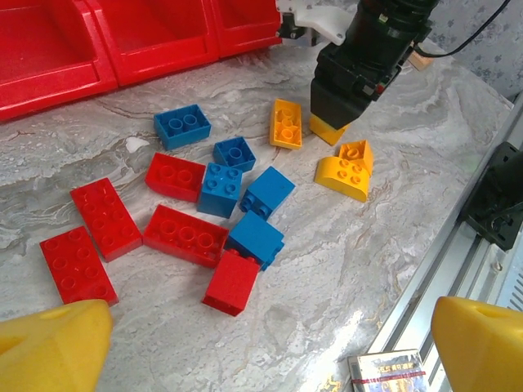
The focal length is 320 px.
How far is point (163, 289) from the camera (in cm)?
26.0
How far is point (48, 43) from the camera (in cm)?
34.4
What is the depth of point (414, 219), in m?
0.38
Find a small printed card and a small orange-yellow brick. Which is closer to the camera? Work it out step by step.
Small printed card: pixel (392, 375), depth ≈ 25.8 cm
Small orange-yellow brick: pixel (329, 128), depth ≈ 37.5 cm
Comparison: 25.8 < 37.5
Closer to the camera: small printed card
